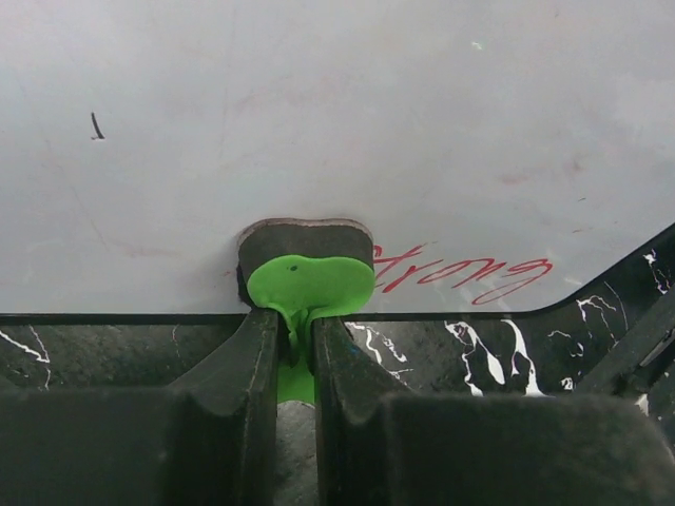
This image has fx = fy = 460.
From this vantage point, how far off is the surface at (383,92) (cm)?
approx. 9.3 cm
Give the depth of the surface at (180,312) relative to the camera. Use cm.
approx. 15.5 cm
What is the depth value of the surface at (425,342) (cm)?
approx. 19.9 cm
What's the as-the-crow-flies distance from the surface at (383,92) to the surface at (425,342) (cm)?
approx. 13.0 cm
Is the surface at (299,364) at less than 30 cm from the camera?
yes
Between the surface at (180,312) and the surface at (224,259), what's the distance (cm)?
approx. 3.4 cm
